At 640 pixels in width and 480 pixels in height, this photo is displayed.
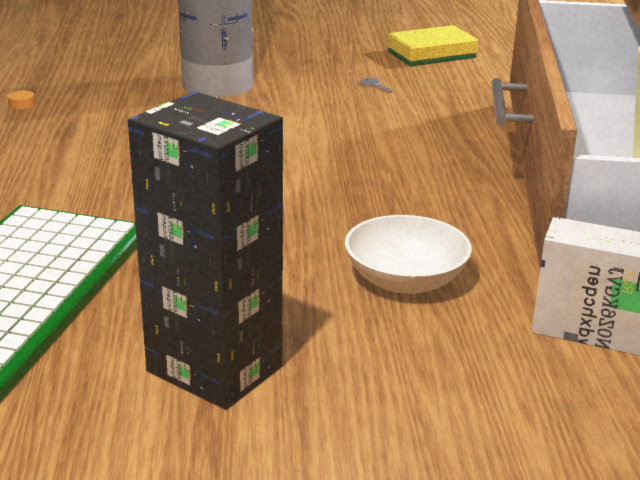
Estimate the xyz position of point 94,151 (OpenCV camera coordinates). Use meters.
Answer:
(-0.241, -0.095, 1.111)

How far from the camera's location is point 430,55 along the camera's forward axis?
137.5 centimetres

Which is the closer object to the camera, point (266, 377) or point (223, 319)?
point (223, 319)

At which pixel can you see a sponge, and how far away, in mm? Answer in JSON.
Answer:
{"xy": [432, 45], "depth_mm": 1370}

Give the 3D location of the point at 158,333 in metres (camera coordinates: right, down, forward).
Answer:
(-0.115, 0.067, 0.739)

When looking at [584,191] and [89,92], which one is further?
[89,92]

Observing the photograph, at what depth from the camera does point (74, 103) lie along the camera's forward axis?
1.23 metres

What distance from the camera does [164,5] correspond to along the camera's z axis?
1.60 m

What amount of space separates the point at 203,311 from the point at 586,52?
27.55 inches

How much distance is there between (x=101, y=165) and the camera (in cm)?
108.0

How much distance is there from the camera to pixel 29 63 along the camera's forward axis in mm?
1352

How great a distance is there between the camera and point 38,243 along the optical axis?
2.944ft

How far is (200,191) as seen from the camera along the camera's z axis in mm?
655

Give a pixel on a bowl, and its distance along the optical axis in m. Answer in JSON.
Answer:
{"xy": [407, 252], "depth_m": 0.916}

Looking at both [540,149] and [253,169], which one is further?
[540,149]

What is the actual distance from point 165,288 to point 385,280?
0.663 ft

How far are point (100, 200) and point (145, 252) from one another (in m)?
0.32

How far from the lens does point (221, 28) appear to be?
1219 mm

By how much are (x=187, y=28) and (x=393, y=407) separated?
0.65 meters
